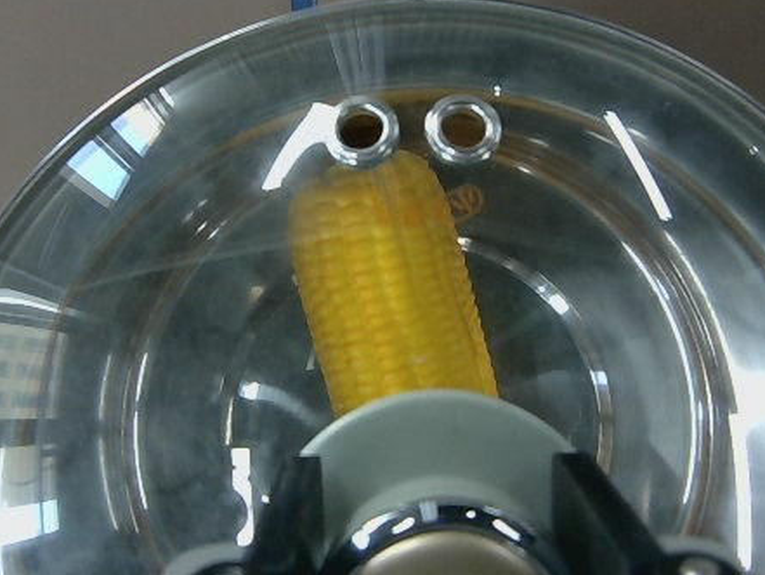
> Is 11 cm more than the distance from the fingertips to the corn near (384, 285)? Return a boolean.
True
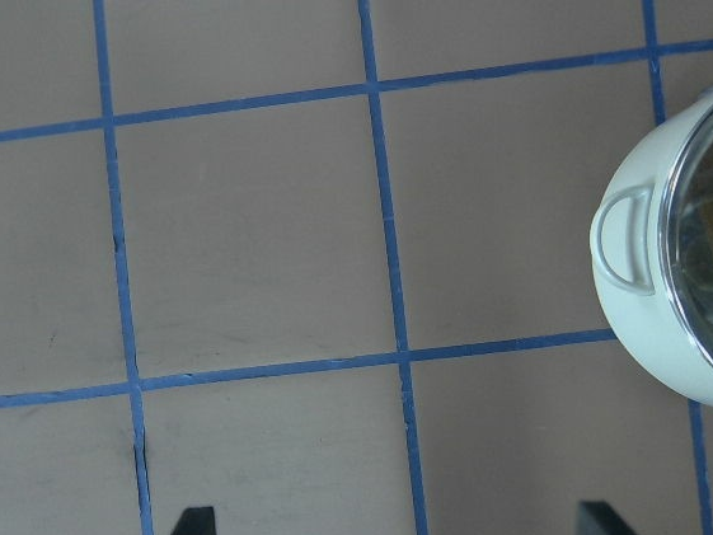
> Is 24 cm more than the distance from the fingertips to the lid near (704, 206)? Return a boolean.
False
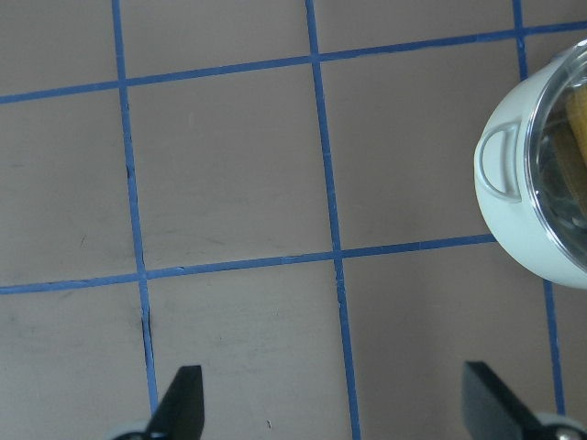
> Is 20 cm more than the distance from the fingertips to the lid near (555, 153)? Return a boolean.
False
